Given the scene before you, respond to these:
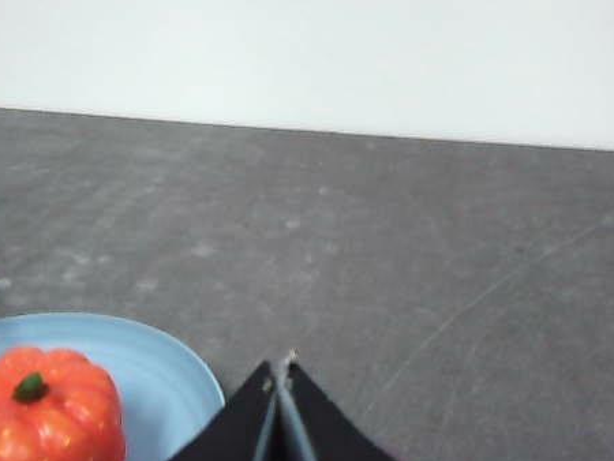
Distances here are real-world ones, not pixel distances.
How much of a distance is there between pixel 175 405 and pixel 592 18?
23.98 inches

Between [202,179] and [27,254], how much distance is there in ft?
0.66

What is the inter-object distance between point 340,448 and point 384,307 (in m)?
0.34

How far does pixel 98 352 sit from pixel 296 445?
284 mm

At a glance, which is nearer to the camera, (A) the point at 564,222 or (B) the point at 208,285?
(B) the point at 208,285

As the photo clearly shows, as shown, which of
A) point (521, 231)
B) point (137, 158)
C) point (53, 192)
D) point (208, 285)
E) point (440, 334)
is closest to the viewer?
point (440, 334)

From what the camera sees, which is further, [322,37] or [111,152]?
[322,37]

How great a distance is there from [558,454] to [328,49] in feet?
1.80

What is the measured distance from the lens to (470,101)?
74.0 cm

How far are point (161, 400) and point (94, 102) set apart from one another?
1.935ft

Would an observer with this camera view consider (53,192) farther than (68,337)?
Yes

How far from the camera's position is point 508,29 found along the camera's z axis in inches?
27.55

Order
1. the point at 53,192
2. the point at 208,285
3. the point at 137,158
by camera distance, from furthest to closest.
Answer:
the point at 137,158 > the point at 53,192 > the point at 208,285

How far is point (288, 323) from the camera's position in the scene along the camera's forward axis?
0.40 metres

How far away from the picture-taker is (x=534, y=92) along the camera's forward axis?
0.72 metres

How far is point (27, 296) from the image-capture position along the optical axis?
1.360ft

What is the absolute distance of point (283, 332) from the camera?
390 mm

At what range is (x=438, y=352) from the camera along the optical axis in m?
0.38

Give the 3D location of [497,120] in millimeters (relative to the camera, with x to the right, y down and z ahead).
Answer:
(223, -129, 744)

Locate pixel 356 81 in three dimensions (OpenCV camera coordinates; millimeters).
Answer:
(59, -179, 750)

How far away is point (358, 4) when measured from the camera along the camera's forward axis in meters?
0.71

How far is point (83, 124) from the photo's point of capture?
0.77 meters

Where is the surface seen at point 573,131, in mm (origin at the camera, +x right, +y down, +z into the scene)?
(308, -114, 736)
